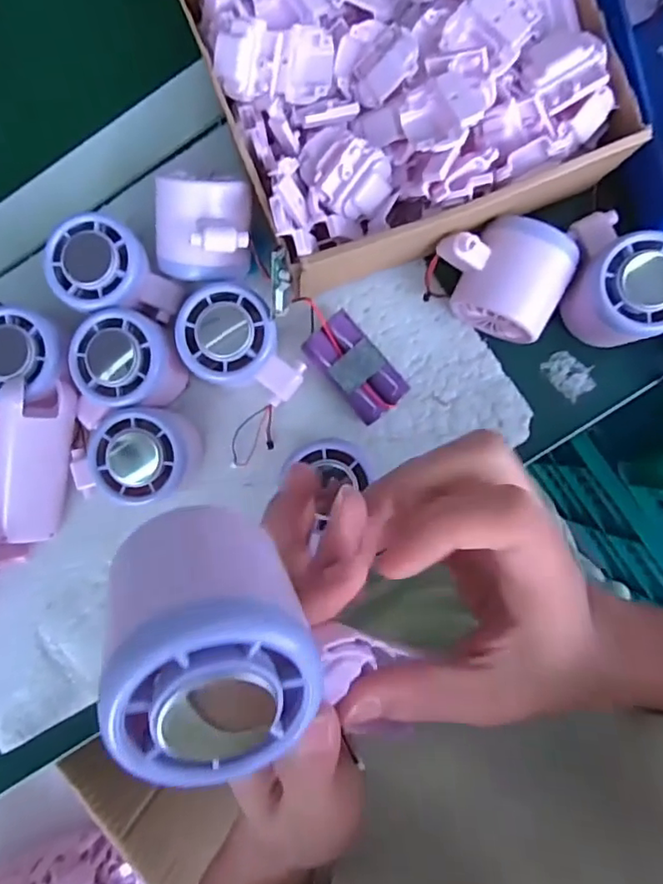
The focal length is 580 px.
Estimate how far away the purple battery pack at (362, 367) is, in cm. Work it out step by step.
Opposite edges: (321, 321), (394, 407)
True size ≈ 7.0 cm
Apparent size = sqrt((394 - 321)^2 + (407 - 321)^2) = 113 px
Depth = focal length * true size / apparent size = 580 * 7.0 / 113 = 35.9 cm
